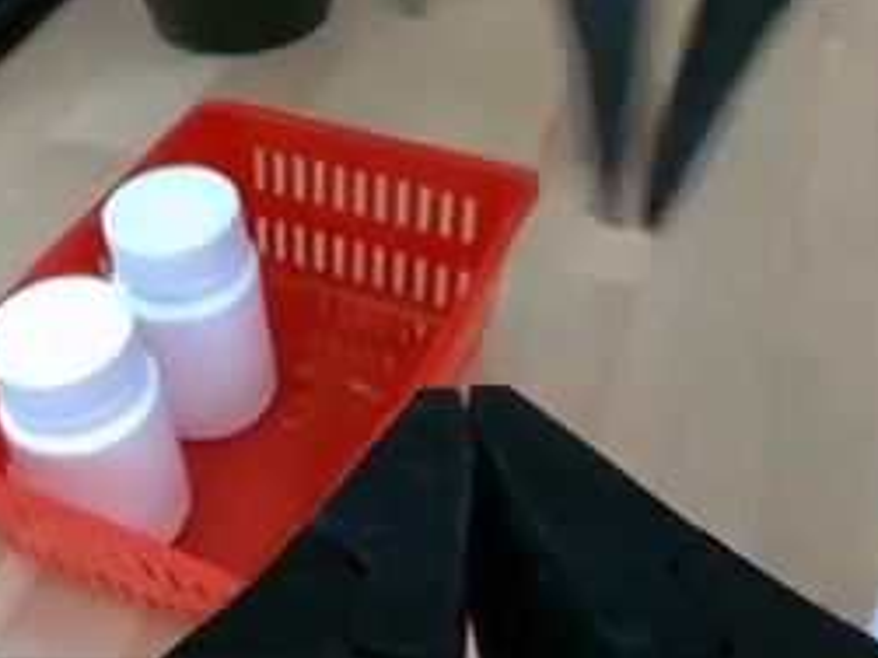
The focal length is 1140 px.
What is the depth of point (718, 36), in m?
0.220
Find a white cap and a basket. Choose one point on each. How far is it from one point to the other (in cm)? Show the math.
White cap: at (180, 243), depth ≈ 28.2 cm
Basket: at (379, 215), depth ≈ 34.4 cm
Difference across the image ≈ 5.3 cm
Depth difference = 34.4 - 28.2 = 6.2 cm
Total distance = sqrt(difference across the image^2 + depth difference^2) = sqrt(5.3^2 + 6.2^2) = 8.2 cm
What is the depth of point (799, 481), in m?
0.301
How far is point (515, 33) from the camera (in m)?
0.485
